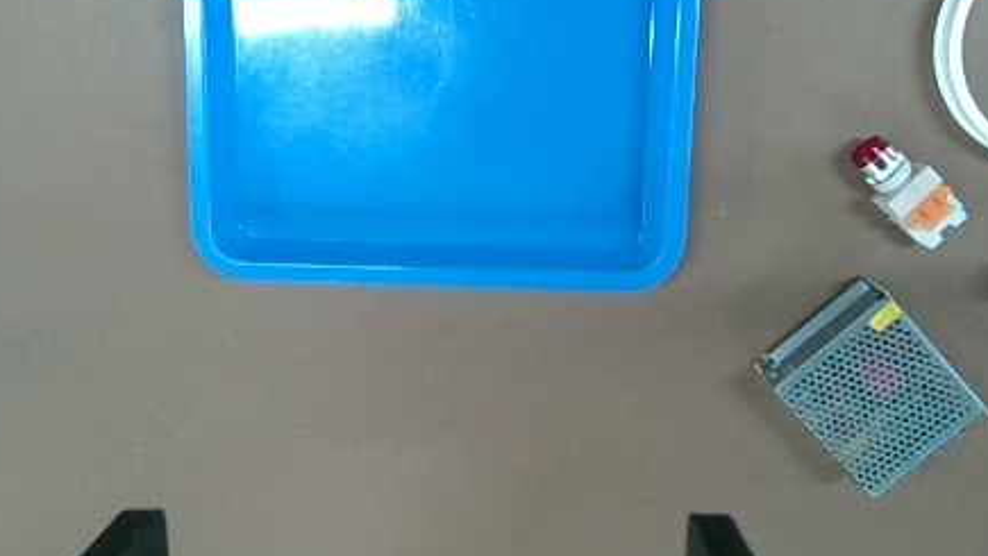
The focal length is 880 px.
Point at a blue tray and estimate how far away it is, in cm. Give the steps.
Pixel: (441, 71)
Edge pixels: (187, 79), (694, 86)
Apparent size = sqrt((694 - 187)**2 + (86 - 79)**2) = 507 px
Real size ~ 33.3 cm
Distance = focal length * real size / apparent size = 880 * 33.3 / 507 = 57.8 cm
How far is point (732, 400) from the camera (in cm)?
63.3
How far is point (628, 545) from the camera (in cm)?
65.6
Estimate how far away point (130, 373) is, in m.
0.644
